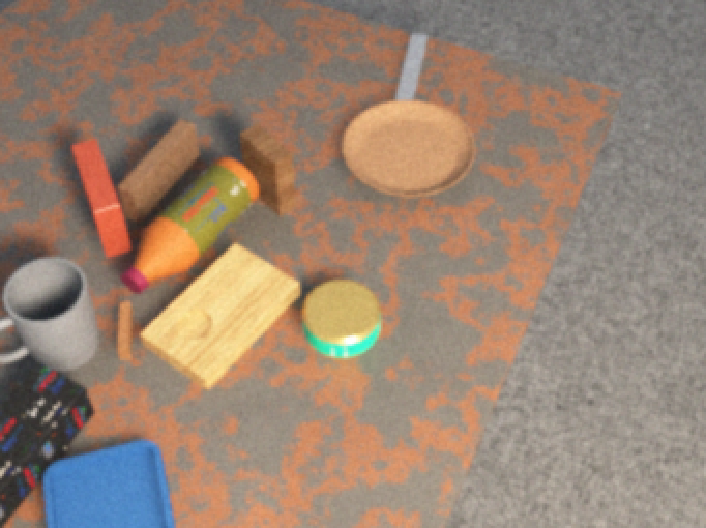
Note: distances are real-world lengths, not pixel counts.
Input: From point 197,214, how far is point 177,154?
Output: 5 inches
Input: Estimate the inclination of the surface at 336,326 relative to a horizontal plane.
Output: 1°
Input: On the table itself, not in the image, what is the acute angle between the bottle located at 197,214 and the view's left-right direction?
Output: 56°
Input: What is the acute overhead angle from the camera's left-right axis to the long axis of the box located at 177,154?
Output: 62°
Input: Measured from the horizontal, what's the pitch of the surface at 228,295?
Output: 1°
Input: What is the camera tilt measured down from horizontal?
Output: 53°
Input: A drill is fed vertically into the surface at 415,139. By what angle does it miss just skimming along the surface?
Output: 90°
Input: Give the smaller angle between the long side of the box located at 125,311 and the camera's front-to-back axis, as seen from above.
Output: 7°
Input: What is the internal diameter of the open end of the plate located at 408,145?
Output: 6 inches
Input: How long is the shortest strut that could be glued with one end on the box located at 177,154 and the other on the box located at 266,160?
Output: 3 inches
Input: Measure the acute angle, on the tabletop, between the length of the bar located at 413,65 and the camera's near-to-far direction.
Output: 11°
